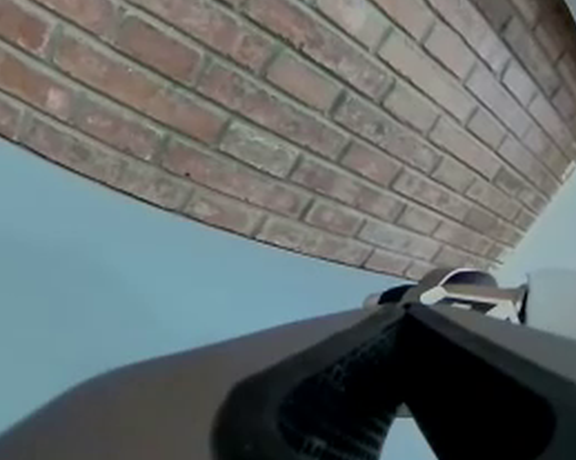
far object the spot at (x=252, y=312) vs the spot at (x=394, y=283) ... the spot at (x=394, y=283)
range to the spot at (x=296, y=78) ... 43.9 cm
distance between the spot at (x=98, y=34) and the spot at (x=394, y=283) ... 68.2 cm
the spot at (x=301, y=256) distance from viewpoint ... 63.3 cm
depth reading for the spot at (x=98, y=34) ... 36.4 cm
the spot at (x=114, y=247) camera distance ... 42.3 cm
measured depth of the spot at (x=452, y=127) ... 53.6 cm
